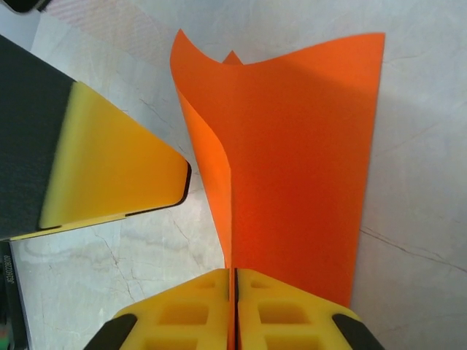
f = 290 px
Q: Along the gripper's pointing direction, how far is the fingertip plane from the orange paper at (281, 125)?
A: 4.0 centimeters.
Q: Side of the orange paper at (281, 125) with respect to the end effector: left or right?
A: Right.
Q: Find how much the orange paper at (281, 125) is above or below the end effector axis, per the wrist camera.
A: 4.1 centimeters up.
